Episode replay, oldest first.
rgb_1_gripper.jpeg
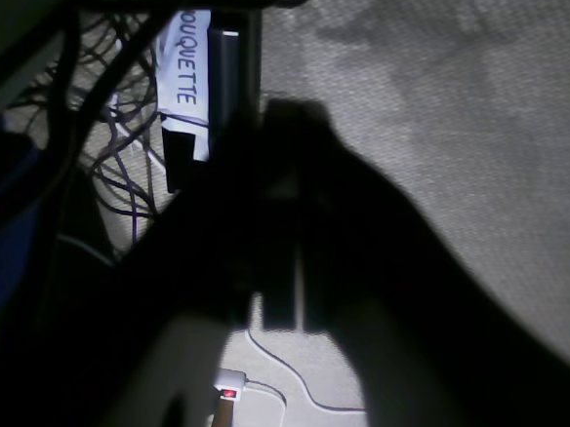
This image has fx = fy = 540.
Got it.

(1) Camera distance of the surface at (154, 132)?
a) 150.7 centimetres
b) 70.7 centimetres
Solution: b
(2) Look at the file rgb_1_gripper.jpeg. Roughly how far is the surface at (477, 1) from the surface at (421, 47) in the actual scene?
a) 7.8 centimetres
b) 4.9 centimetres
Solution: a
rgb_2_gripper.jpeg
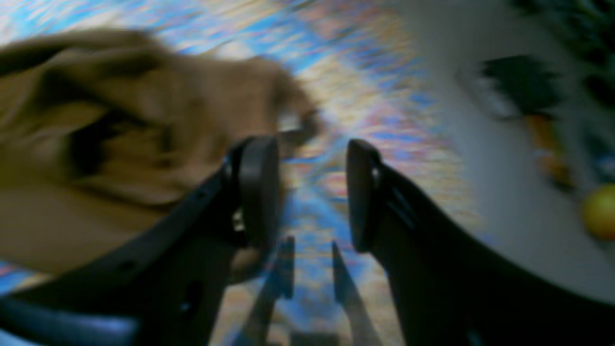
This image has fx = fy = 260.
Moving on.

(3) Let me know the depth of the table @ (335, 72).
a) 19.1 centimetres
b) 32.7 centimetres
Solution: b
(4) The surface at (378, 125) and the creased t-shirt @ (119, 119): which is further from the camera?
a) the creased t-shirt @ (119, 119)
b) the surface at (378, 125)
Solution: b
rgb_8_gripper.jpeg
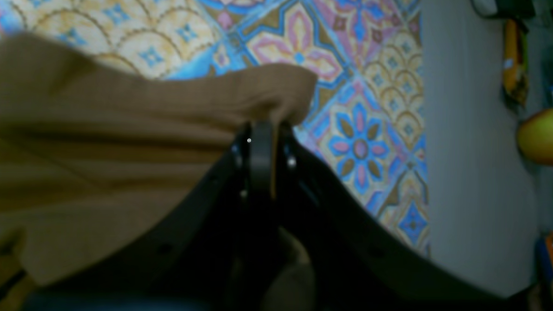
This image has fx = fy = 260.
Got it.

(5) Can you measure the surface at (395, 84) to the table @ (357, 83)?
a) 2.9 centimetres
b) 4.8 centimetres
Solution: b
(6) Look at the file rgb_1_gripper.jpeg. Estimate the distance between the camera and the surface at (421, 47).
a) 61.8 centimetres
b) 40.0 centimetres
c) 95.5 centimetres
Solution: a
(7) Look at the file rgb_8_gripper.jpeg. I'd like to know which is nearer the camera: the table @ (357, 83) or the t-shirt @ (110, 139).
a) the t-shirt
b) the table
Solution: a
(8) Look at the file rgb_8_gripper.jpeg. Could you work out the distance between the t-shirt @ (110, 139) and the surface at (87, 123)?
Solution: 1.1 centimetres
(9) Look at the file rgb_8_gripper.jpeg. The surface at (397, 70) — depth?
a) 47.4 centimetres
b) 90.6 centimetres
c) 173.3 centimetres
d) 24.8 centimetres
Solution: d
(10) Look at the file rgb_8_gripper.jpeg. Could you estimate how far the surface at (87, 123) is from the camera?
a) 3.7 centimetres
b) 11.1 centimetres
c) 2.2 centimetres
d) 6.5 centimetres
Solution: b
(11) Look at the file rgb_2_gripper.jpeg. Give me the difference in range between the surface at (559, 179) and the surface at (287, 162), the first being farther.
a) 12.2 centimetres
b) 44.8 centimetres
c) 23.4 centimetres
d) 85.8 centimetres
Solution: a
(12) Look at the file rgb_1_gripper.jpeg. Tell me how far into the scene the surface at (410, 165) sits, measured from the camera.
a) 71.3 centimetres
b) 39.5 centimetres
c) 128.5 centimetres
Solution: a
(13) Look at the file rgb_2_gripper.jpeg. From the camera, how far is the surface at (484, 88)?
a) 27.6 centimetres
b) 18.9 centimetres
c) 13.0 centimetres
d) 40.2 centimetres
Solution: d
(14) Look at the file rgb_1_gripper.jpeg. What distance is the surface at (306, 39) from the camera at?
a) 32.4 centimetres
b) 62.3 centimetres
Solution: b
